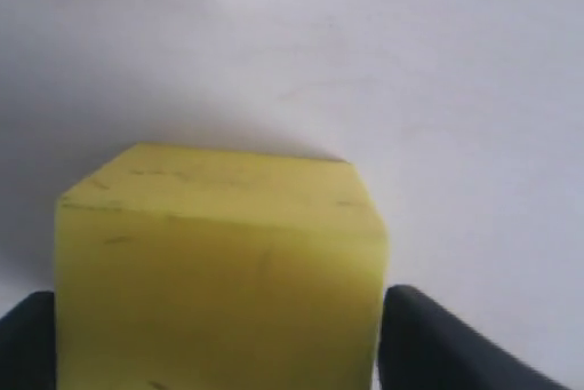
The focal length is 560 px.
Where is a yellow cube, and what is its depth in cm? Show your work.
Pixel: (220, 275)
Endpoints: (57, 307), (381, 307)
Apparent span = 381 − 57 = 324 px
True span ≈ 5.9 cm
Distance = focal length × true span / apparent span = 560 × 5.9 / 324 = 10.2 cm
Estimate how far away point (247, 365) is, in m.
0.105
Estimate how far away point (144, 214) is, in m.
0.102
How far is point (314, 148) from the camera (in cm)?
15.7
